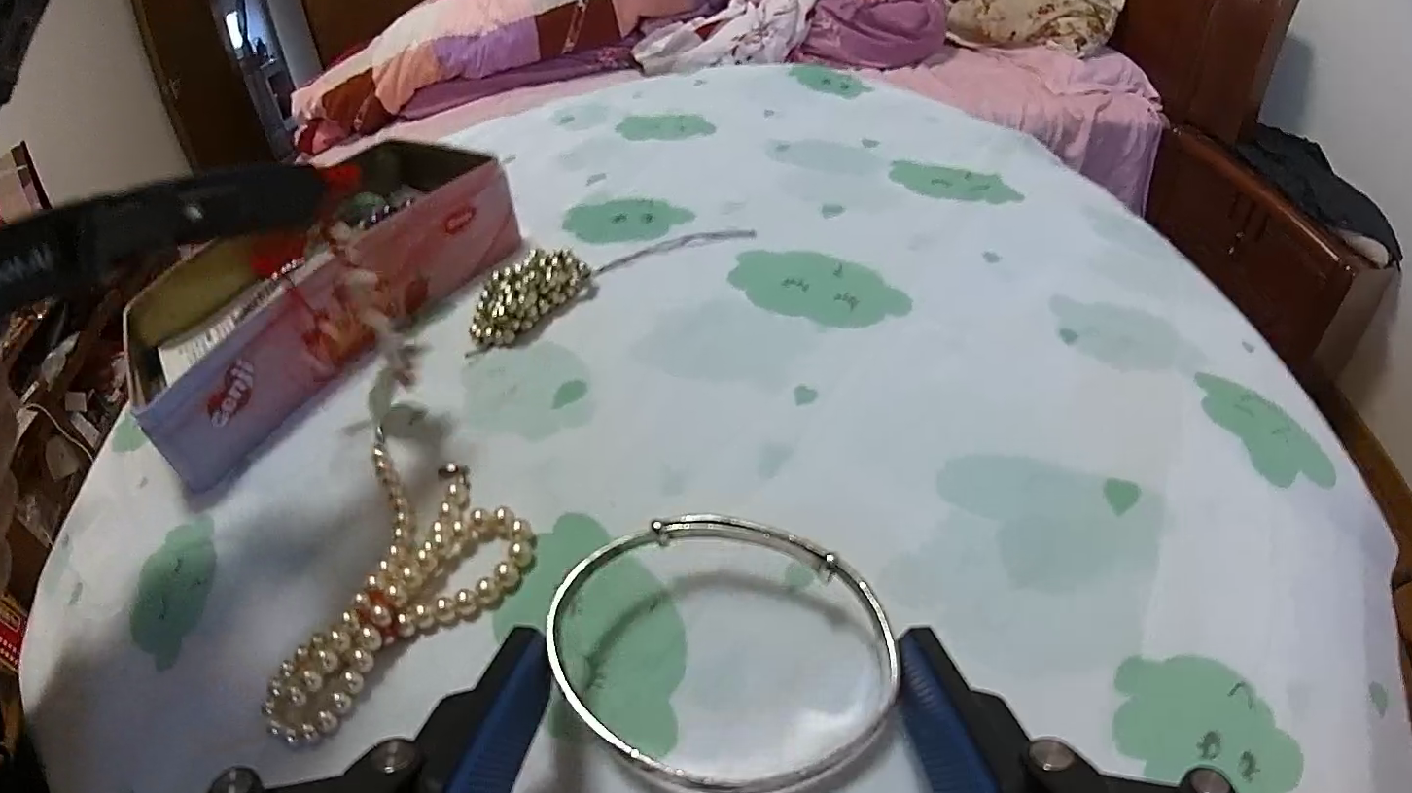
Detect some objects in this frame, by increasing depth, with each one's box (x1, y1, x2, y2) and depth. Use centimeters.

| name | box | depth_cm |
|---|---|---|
| pearl necklace | [261, 430, 535, 747] | 12.7 |
| gold bead cluster | [470, 249, 593, 350] | 21.1 |
| pink rectangular box | [124, 142, 520, 492] | 23.1 |

